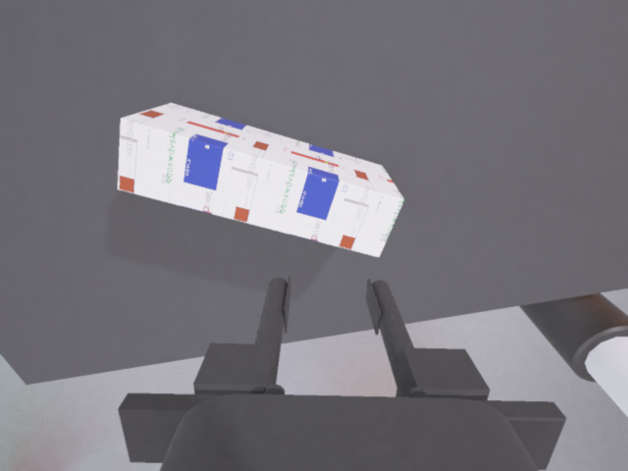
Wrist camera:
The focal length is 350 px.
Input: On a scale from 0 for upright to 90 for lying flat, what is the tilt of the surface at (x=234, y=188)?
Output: 90°
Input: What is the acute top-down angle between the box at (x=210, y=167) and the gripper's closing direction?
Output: 15°
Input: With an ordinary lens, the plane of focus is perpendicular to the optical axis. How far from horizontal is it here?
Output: 27°
